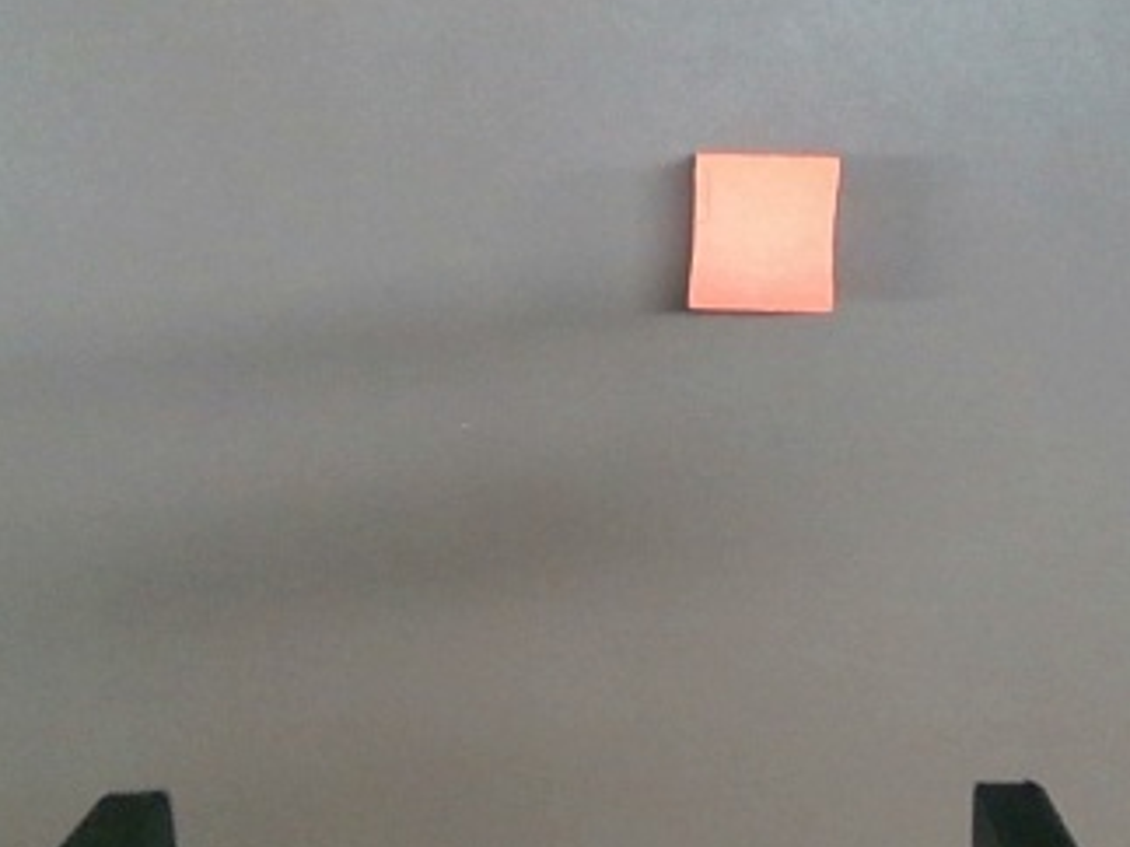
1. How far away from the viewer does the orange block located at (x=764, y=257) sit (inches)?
Approximately 21.8 inches.
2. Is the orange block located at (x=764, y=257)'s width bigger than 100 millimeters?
No.
